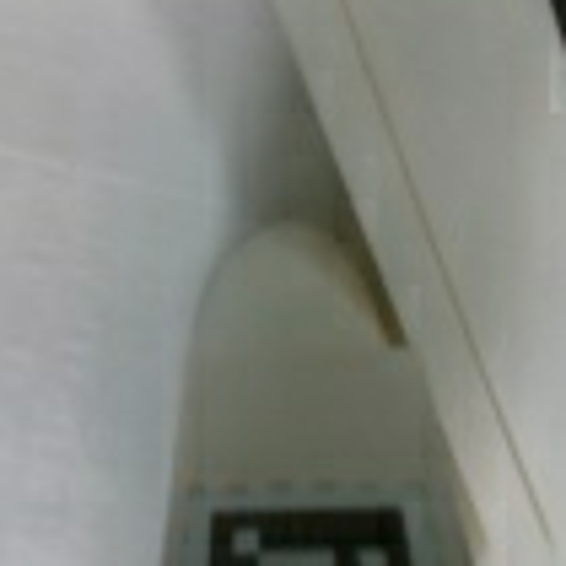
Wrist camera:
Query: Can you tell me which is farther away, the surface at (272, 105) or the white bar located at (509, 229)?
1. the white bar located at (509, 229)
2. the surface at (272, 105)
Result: 2
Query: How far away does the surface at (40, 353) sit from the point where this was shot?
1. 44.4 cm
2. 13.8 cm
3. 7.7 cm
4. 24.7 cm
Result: 2
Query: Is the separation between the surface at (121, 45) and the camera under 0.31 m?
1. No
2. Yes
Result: 2
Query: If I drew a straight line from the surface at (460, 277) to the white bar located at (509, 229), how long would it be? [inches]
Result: 0.3 in
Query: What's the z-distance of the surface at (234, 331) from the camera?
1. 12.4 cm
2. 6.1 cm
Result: 1
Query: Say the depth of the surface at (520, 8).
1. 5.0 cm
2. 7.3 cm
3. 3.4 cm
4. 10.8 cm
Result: 4
